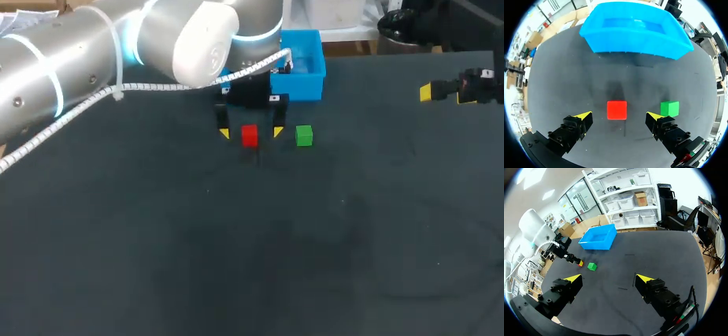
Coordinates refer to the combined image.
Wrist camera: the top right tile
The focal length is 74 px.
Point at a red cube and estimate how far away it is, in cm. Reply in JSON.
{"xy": [616, 110], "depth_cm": 10.8}
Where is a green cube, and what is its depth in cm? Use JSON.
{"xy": [669, 109], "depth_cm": 10.8}
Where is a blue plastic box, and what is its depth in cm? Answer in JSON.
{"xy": [633, 46], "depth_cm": 12.7}
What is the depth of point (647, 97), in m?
0.139
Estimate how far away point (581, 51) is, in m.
0.153
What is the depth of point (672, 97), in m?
0.139
